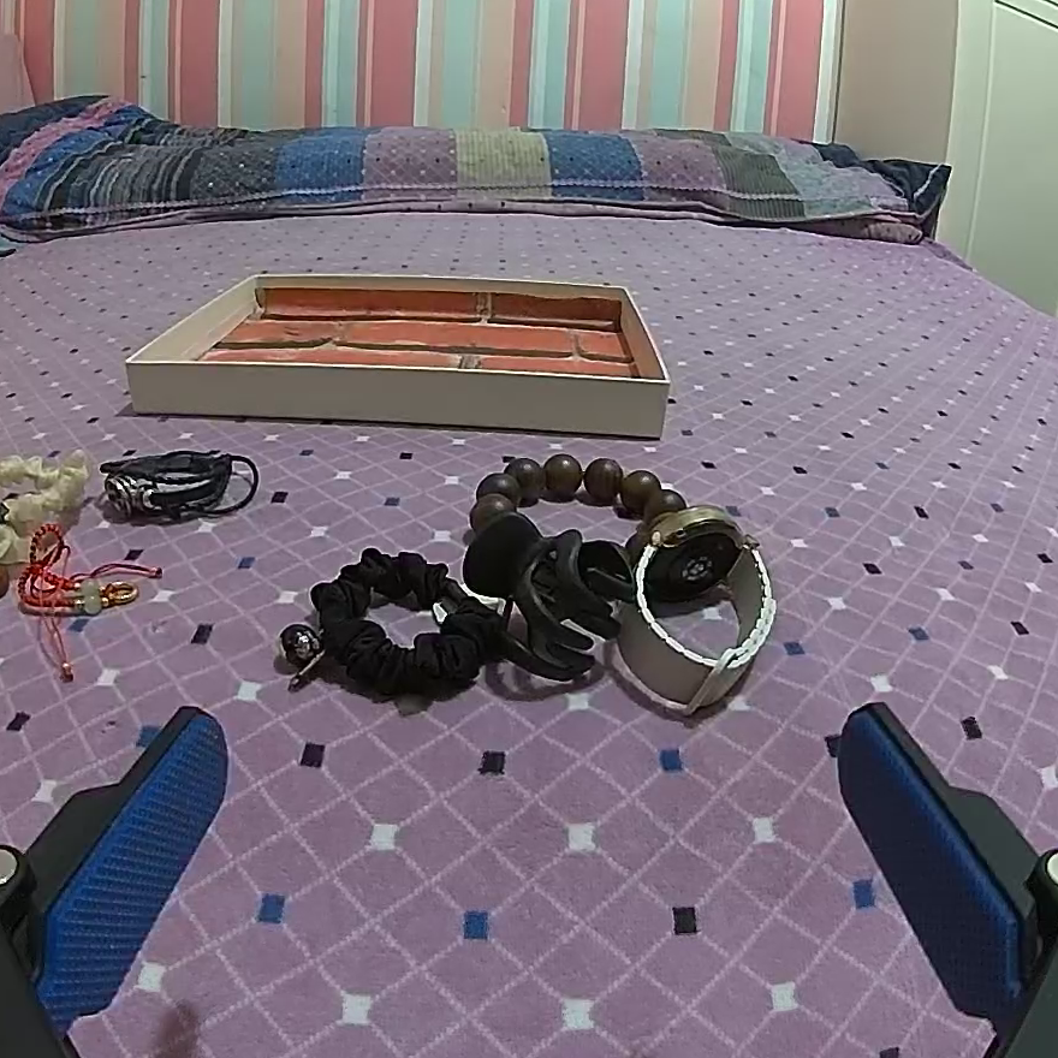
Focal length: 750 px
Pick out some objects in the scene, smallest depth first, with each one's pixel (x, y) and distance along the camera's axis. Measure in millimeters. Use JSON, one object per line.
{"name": "black scrunchie", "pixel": [449, 660], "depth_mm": 229}
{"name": "red string bracelet", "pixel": [49, 595], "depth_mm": 248}
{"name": "white wristwatch", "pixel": [684, 554], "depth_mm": 268}
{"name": "black leather bracelet", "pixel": [177, 485], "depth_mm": 311}
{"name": "brown bead bracelet", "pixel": [639, 495], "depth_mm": 336}
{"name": "white rectangular tray", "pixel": [167, 375], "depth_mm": 412}

